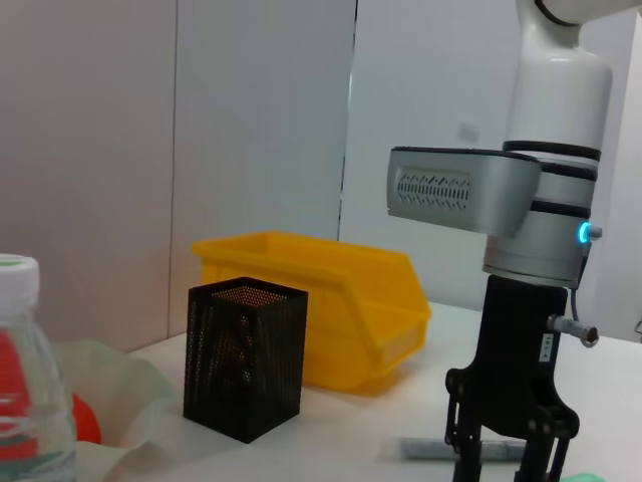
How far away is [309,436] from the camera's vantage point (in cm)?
49.6

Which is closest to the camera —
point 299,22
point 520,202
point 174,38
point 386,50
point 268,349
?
point 520,202

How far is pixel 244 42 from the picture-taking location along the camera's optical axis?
2.420ft

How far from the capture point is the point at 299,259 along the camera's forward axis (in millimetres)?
715

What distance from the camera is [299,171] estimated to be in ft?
2.944

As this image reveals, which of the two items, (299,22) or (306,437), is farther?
(299,22)

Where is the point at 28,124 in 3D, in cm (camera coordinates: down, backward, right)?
(-9.8, -50.5, -23.4)

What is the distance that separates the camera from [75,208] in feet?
1.833

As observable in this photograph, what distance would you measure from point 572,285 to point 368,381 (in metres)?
0.271

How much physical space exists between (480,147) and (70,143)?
600mm

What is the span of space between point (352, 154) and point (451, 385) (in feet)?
2.241

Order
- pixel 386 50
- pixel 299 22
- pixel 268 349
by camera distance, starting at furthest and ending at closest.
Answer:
pixel 386 50
pixel 299 22
pixel 268 349

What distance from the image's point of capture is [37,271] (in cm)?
24.8

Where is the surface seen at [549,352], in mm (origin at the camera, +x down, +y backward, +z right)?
(59, -330, 126)

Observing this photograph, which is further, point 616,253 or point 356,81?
point 616,253

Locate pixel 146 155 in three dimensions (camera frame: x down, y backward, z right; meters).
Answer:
(-0.090, -0.624, -0.170)

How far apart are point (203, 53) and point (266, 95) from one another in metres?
0.133

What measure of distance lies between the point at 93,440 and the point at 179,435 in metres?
0.077

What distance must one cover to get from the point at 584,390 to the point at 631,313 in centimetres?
187.6

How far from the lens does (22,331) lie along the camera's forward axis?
0.247 metres

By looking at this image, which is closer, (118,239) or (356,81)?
(118,239)

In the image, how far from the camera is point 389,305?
667 millimetres

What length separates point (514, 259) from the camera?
32.6 centimetres
